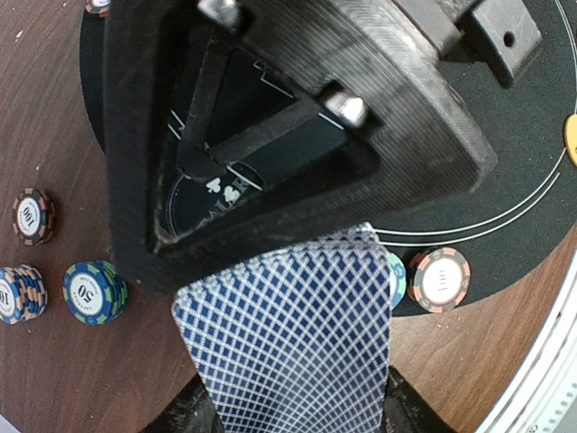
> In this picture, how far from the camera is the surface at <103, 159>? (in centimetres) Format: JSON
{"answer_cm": 16.7}
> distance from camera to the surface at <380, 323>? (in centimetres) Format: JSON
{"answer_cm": 7.3}
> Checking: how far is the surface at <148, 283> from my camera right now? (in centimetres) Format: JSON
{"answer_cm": 7.3}
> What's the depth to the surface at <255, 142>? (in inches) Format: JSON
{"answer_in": 4.9}
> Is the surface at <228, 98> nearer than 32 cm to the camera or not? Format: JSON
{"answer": true}
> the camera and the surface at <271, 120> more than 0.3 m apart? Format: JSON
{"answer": false}
